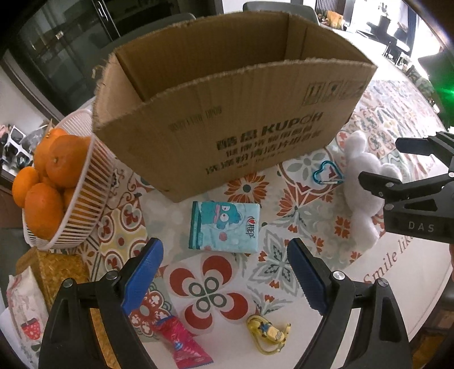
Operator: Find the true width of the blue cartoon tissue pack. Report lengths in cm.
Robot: 7.0 centimetres.
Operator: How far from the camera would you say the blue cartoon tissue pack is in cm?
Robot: 17.1 centimetres.
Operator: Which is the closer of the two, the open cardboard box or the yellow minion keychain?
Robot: The open cardboard box.
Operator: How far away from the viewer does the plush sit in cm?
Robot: 15.1 centimetres.
